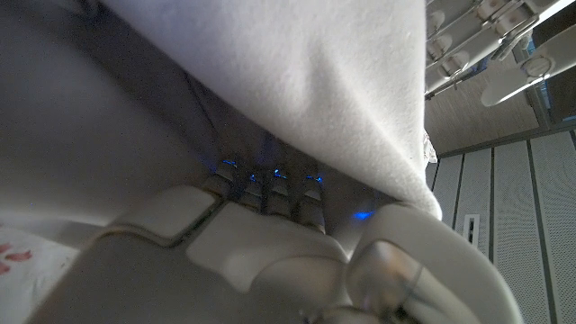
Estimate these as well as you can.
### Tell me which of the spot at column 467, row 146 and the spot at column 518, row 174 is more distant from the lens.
spot at column 467, row 146

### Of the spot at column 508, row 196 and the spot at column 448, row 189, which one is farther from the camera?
spot at column 448, row 189

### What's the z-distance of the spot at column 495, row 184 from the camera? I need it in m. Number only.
1.50

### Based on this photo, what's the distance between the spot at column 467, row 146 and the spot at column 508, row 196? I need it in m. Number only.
0.61

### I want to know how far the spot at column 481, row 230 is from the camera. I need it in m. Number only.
1.35

